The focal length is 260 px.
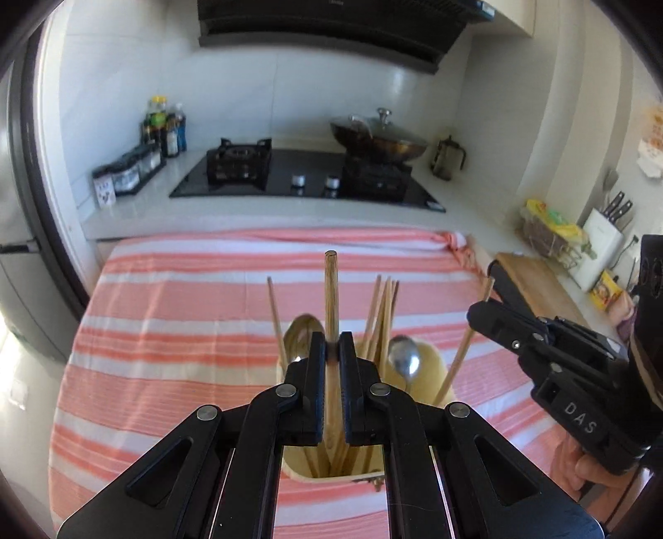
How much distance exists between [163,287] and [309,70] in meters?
0.877

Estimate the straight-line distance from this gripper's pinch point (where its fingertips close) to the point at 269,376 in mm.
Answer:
221

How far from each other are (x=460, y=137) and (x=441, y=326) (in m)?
0.879

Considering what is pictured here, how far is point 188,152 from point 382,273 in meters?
0.845

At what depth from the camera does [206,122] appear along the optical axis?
0.786m

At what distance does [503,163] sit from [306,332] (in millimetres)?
888

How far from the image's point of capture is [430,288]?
0.492 metres

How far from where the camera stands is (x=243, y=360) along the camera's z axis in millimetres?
321

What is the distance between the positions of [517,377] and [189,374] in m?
0.529

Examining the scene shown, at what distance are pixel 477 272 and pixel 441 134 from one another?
0.742 m

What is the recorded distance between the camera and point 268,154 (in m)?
0.729

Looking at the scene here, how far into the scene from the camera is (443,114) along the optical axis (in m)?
0.880

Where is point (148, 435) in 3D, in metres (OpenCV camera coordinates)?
(-0.222, 0.197, 0.208)

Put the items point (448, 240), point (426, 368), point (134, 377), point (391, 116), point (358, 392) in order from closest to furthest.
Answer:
point (358, 392) → point (426, 368) → point (134, 377) → point (448, 240) → point (391, 116)

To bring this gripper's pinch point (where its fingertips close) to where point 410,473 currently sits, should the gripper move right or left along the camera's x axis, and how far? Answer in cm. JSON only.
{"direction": "right", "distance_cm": 1.9}

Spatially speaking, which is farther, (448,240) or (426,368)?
(448,240)

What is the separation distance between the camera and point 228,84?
0.707m

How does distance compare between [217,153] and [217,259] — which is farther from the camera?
[217,153]

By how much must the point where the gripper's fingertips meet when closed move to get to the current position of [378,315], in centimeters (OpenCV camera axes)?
(4.6, 0.3, 10.2)

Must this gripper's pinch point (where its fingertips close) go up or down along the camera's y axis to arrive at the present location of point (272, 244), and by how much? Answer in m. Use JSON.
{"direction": "up", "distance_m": 0.095}

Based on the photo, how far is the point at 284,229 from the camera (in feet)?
1.671

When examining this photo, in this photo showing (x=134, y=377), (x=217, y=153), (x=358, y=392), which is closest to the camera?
(x=358, y=392)

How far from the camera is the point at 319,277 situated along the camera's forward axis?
46.4cm

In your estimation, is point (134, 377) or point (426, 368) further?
point (134, 377)

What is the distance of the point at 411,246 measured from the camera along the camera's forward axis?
22.32 inches

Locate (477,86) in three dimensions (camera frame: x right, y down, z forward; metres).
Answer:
(0.602, -0.759, 0.694)

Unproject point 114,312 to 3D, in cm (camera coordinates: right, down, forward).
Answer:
(-37.2, 6.6, 32.4)
